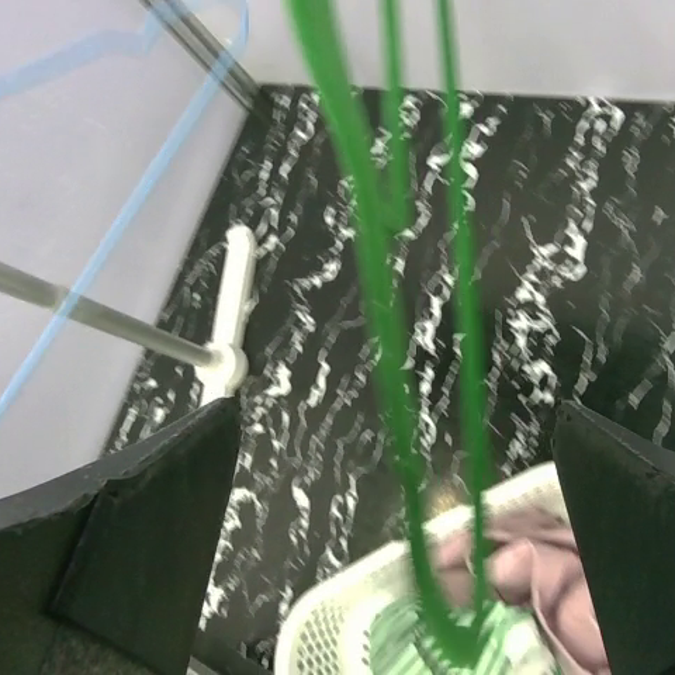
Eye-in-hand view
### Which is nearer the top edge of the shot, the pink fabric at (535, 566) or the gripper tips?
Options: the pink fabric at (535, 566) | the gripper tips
the gripper tips

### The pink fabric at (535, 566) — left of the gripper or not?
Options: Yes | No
No

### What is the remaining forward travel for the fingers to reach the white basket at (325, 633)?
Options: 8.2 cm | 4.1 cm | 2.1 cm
4.1 cm

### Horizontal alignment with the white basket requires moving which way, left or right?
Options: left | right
left

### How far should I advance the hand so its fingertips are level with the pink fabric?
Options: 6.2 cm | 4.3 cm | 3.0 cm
6.2 cm

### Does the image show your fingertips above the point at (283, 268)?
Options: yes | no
no

